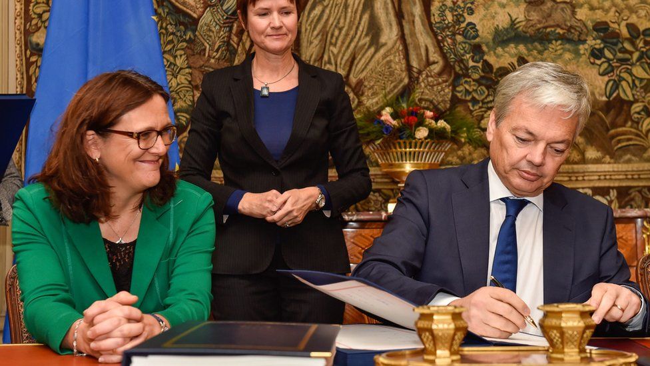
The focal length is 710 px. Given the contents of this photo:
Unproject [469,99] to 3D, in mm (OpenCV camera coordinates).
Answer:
(1020, -586, 4996)

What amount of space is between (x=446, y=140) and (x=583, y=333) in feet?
9.85

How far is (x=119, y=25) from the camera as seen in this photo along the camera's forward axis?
3959mm

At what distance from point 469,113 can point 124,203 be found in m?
3.24

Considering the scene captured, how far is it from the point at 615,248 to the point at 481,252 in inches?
17.9

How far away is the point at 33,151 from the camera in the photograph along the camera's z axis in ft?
12.1

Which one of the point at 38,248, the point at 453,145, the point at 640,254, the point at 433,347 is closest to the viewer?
the point at 433,347

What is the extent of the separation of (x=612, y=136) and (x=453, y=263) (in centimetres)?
327

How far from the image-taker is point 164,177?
90.2 inches

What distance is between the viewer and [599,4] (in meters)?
5.00

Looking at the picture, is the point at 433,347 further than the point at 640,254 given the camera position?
No

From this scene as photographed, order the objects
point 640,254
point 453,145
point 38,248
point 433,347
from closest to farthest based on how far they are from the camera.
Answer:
point 433,347 → point 38,248 → point 640,254 → point 453,145

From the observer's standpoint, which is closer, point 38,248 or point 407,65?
point 38,248

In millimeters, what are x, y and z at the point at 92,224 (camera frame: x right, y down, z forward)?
(-694, 123, 2115)

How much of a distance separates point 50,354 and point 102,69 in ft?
8.44

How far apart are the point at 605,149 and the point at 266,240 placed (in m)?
3.12

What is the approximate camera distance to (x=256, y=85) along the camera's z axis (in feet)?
9.55

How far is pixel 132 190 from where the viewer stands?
2.23m

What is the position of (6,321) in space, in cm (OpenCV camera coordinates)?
(-157, 68, 350)

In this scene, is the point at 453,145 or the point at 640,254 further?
the point at 453,145

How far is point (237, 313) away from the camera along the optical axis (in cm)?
262

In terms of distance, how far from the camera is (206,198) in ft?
7.61

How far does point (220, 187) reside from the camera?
2.73m
